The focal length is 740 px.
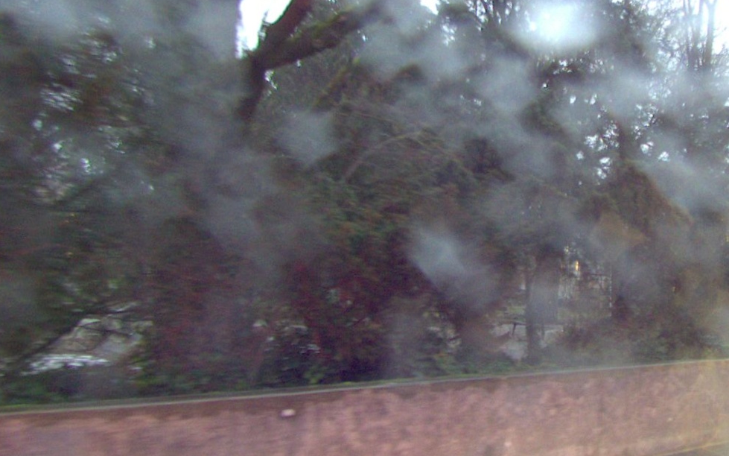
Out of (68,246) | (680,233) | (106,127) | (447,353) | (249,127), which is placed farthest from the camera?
(680,233)

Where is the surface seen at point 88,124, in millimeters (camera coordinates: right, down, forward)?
(-2238, -802, 6636)

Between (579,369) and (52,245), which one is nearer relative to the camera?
(52,245)

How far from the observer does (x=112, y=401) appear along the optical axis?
6574 mm

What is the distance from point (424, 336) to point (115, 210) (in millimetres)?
2813

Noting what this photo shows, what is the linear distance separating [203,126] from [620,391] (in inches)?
204

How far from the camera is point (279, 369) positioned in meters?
6.78

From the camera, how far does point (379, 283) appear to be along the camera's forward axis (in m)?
6.42

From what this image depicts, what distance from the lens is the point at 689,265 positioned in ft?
28.3

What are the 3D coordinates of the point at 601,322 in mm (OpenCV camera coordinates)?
(2823, 1073, 8494)

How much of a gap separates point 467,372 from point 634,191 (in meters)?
2.89

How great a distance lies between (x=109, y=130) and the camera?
648 centimetres

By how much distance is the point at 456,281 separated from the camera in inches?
256

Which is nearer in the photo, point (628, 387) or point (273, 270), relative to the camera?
point (628, 387)

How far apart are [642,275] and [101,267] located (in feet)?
18.8

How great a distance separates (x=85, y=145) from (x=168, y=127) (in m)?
0.70

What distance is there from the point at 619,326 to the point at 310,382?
3.96 meters

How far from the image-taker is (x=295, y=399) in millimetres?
6658

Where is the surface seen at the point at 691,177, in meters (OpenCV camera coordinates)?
(4.26, -0.65, 9.24)

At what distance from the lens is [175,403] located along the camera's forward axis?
5.73 metres

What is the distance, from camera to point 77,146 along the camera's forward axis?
21.4 ft

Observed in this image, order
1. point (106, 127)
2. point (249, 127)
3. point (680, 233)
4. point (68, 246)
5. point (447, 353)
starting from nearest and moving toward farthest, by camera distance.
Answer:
point (68, 246), point (106, 127), point (447, 353), point (249, 127), point (680, 233)

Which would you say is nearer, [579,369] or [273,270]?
[273,270]
